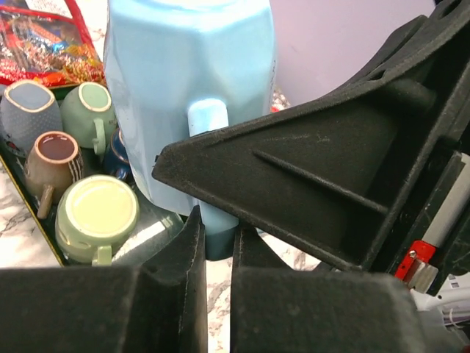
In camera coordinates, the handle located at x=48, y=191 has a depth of 329 mm.
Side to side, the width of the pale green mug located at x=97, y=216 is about 79 mm.
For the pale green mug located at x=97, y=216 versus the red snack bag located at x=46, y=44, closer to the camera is the pale green mug.
